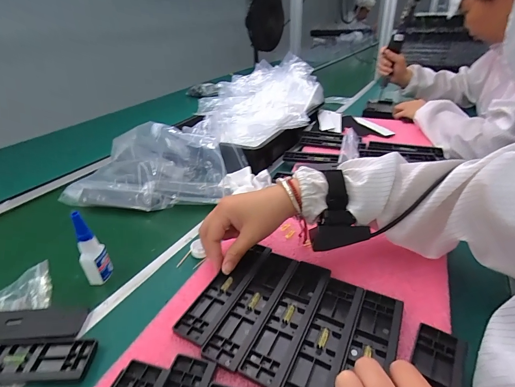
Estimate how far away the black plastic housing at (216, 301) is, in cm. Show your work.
Edges: (257, 245), (186, 339)
Actual size ~ 14.4 cm
Size in the image = sqrt((257 - 186)**2 + (339 - 245)**2) = 118 px
Focal length ~ 300 px
Depth = focal length * actual size / size in the image = 300 * 14.4 / 118 = 36.6 cm
